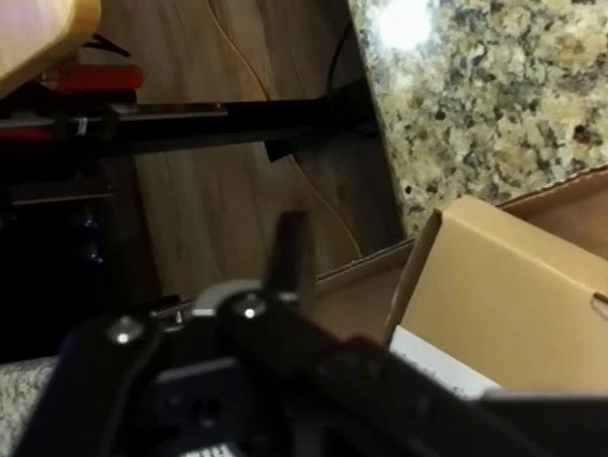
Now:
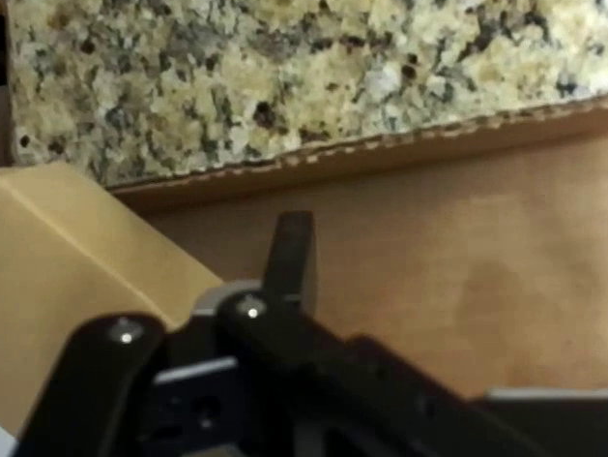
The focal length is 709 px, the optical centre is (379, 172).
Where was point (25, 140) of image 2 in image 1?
[408, 189]
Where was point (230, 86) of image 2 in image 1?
[551, 119]
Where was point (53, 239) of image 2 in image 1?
[485, 242]
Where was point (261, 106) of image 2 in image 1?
[577, 128]
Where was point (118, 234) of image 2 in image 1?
[518, 233]
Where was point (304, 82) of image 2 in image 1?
[607, 104]
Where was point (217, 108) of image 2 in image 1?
[544, 137]
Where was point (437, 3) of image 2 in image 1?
out of view
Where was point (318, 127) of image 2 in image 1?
out of view
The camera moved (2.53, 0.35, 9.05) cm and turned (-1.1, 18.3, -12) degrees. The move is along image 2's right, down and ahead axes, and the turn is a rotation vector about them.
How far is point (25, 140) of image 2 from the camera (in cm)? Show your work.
Same point in image 1: (408, 189)
Lens distortion: small
With the camera's turn undone = (408, 189) rotated by (1.1, -18.3, 12) degrees = (175, 157)
Shift in x = 175 - 25 = 150 px
Pixels from centre = 175 - 379 = -204 px
Depth = (focal length * move right - pixels from centre * move ahead) / shift = (709 * 2.53 - (-204) * 9.05) / 150 = (1793.77 - (-1846.2)) / 150 = 3639.97 / 150 = 24.3 cm
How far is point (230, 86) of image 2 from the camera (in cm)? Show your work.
Same point in image 1: (551, 119)
Lens distortion: small
With the camera's turn undone = (551, 119) rotated by (1.1, -18.3, 12) degrees = (331, 119)
Shift in x = 331 - 230 = 101 px
Pixels from centre = 331 - 379 = -48 px
Depth = (focal length * move right - pixels from centre * move ahead) / shift = (709 * 2.53 - (-48) * 9.05) / 101 = (1793.77 - (-434.4)) / 101 = 2228.17 / 101 = 22.1 cm
